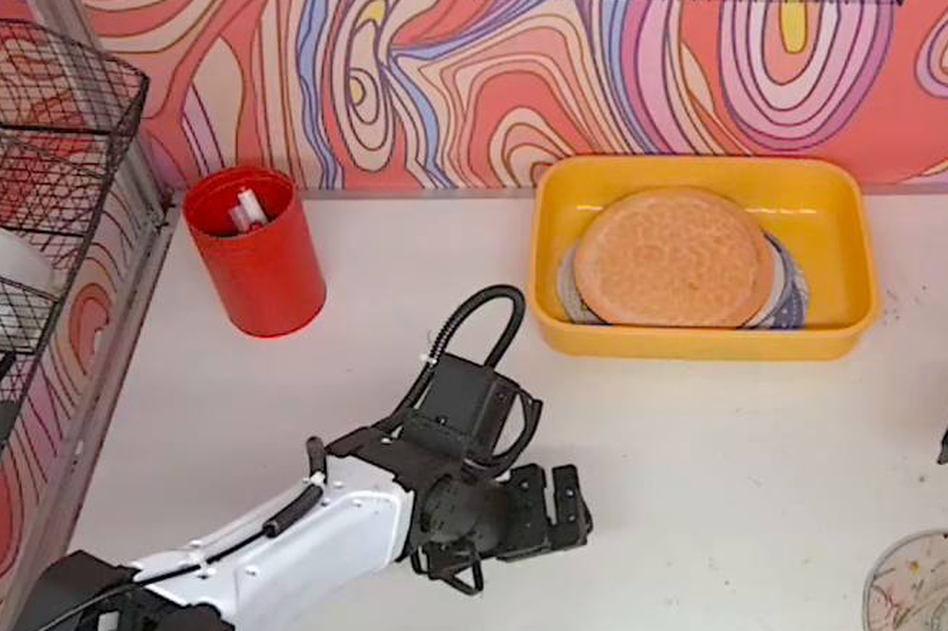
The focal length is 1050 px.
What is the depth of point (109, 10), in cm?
107.1
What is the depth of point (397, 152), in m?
1.221
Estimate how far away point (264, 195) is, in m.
1.056
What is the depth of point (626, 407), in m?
1.055
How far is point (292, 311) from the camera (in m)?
1.117
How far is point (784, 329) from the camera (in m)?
1.093
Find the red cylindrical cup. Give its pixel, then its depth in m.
(254, 228), 1.021 m
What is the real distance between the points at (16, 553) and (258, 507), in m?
0.574
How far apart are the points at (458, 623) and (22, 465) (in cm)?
45.6
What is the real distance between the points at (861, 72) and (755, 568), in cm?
55.8
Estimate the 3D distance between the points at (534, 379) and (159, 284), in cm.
43.0
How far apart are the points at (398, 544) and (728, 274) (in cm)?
56.6
